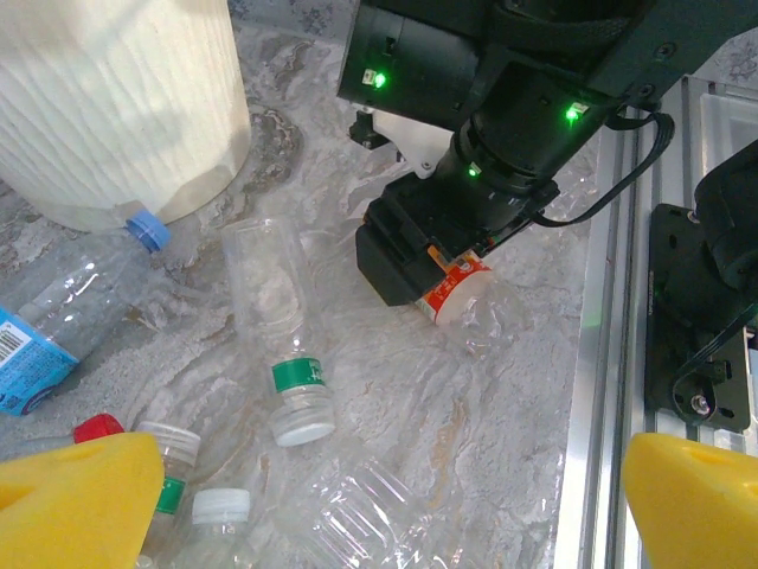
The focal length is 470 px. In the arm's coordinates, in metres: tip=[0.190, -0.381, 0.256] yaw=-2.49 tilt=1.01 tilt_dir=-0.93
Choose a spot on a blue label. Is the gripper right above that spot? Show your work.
Blue label: pixel (32, 364)
Spot straight below the gripper: (388, 539)
Gap right in the image ≈ -0.228 m
Gap up in the image ≈ 0.095 m
Image right, in the arm's axes = (cos(yaw), sin(yaw)) = (cos(-2.49), sin(-2.49)) = (-0.795, -0.606)
Image up, in the arm's axes = (-sin(yaw), cos(yaw)) = (0.606, -0.795)
Move = gap right * image right + gap up * image up = -0.228 * (-0.795, -0.606) + 0.095 * (0.606, -0.795) = (0.239, 0.063) m
New position = tip + move = (0.190, -0.381) + (0.239, 0.063) = (0.429, -0.318) m
Length of the move = sqrt(0.239^2 + 0.063^2) = 0.247 m
Lined up (within 0.02 m)? 0.247 >= 0.02, so no
